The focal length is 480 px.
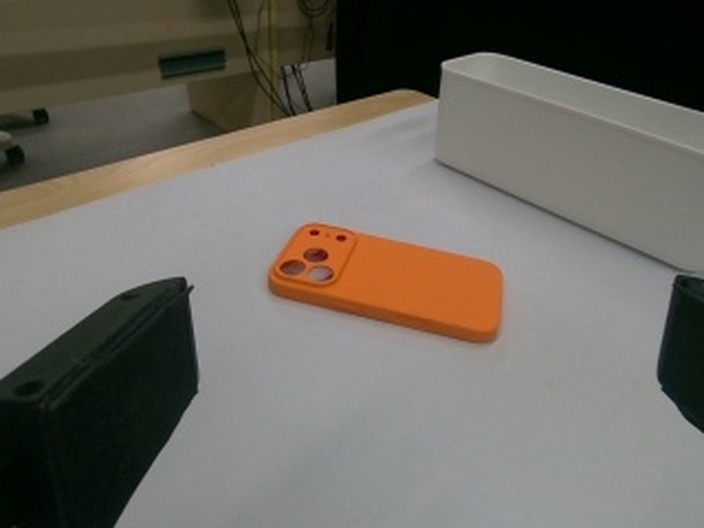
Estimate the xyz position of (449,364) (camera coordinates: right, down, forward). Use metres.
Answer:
(0.057, 0.058, 0.275)

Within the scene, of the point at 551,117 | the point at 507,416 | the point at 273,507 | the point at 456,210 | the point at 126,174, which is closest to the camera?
the point at 273,507

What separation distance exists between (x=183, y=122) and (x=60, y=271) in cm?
185.9

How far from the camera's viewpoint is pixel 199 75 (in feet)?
4.86

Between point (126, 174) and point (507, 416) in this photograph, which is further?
point (126, 174)

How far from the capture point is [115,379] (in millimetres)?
66

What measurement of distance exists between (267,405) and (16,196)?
0.33 metres

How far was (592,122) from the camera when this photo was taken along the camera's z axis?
1.162ft

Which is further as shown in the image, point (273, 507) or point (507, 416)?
point (507, 416)

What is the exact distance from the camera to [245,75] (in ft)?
5.63

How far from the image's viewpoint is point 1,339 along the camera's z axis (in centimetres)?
27.2

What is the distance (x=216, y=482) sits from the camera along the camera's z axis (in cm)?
21.4

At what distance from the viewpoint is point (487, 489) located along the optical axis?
21.6 centimetres

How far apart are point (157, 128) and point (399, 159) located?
1.73m

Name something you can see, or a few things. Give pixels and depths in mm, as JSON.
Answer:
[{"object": "case", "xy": [386, 282], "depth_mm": 313}]

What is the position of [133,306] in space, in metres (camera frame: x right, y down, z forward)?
(-0.034, 0.007, 0.076)

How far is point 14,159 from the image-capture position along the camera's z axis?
5.392 feet

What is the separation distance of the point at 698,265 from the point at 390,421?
277 mm
